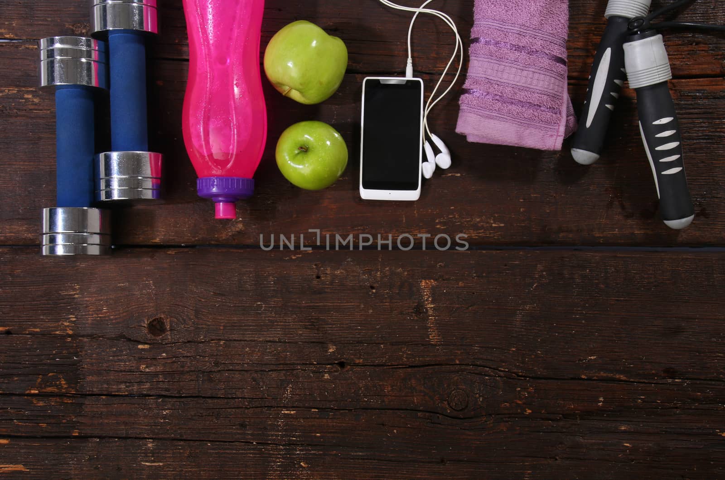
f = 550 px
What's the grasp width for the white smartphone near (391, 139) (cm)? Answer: 6.3cm.
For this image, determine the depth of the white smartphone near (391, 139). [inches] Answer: 22.4in.
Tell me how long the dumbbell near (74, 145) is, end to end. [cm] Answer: 21.6cm.
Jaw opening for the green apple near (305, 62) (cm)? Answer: 7.9cm.
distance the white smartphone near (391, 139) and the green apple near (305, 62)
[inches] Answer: 4.6in.
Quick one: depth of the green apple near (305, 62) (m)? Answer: 0.519m.
